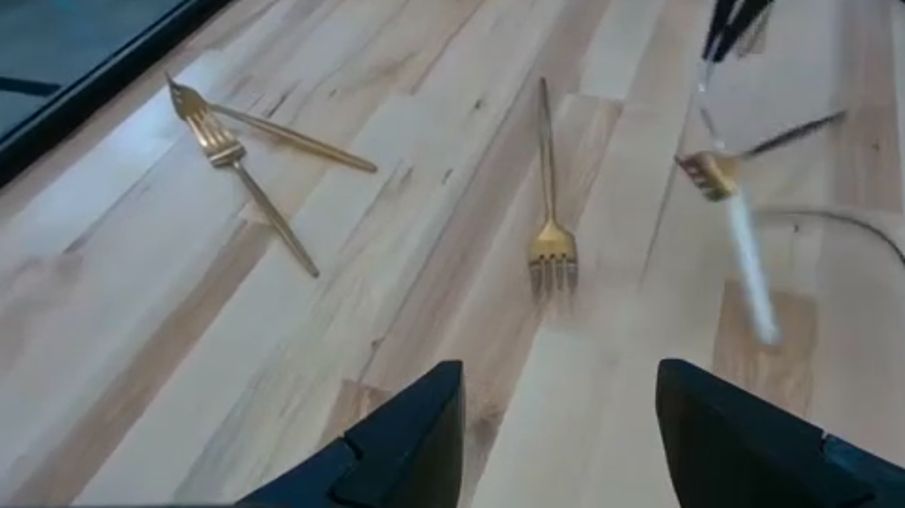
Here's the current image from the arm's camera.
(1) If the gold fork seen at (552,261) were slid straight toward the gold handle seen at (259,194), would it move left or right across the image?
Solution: Left
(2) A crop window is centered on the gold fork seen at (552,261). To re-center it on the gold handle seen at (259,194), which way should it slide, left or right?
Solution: Left
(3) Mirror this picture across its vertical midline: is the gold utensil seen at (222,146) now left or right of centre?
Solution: Right
